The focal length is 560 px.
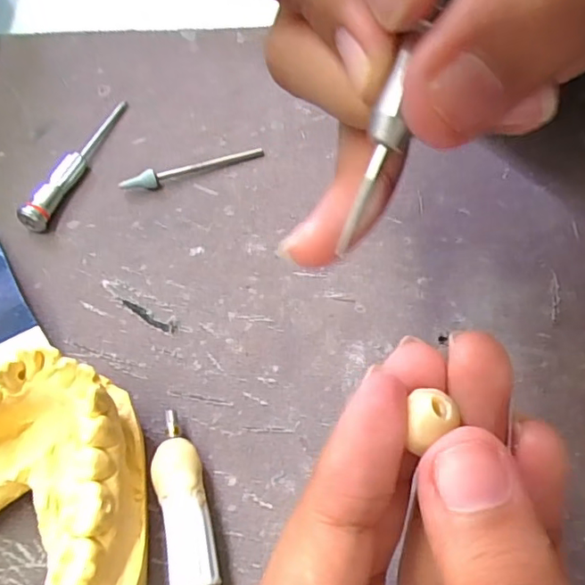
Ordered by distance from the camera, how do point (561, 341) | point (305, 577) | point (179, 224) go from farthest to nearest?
point (179, 224) → point (561, 341) → point (305, 577)

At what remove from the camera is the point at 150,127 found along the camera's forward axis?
20.2 cm

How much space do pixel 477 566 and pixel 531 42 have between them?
0.074 metres

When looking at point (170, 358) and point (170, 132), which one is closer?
point (170, 358)

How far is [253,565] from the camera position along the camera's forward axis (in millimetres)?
135

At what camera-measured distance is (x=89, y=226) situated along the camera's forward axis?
183 mm

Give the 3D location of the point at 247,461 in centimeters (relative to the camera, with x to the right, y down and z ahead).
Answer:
(-1.2, 4.4, 14.7)

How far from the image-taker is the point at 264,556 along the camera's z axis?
0.446 feet

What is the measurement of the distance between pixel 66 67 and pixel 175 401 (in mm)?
145

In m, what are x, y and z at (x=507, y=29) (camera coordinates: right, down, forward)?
(0.029, -0.035, 0.076)

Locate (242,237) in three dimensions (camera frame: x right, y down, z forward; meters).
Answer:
(-0.016, -0.017, 0.179)

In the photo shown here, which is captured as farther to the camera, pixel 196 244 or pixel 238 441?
pixel 196 244

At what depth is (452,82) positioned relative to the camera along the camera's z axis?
79 mm

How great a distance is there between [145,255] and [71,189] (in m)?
0.038

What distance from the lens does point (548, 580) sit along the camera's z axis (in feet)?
0.255

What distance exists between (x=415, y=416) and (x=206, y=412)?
0.250 ft

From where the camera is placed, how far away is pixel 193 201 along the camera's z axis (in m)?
0.187

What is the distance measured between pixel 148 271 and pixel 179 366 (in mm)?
34

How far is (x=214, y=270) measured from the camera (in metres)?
0.174

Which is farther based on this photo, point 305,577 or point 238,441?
point 238,441

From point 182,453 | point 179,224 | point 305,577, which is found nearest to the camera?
point 305,577

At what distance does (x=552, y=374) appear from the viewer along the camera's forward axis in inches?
6.12

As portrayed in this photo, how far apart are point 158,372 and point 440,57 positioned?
114mm
